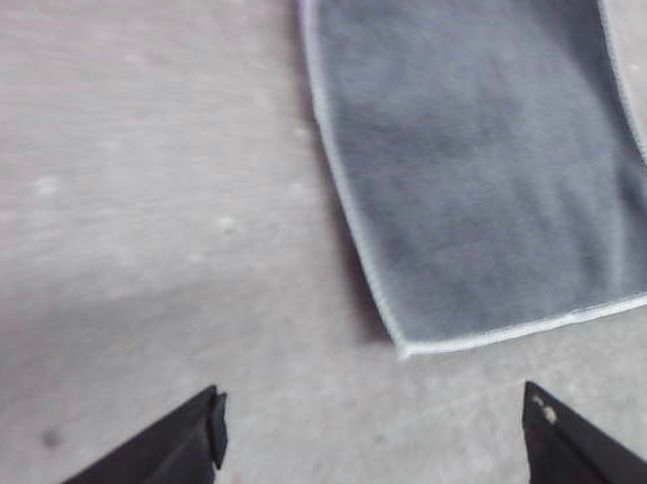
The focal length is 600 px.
I'm wondering how far the cloth near (487,157) is from the point at (431,315). Use centimetres. Reply in plain English.

The point at (431,315) and the cloth near (487,157) sit about 11.2 cm from each other.

Please give distance of the point at (64,121) from the point at (271,276). Use centimetres. Reply in plain English.

The distance separating the point at (64,121) and the point at (271,276) is roughly 11.8 cm.

What's the as-the-crow-flies distance from the point at (196,464) to the point at (31,40)? Use centimetres. Reply in plain English.

The point at (31,40) lies at a distance from the point at (196,464) of about 25.9 cm.

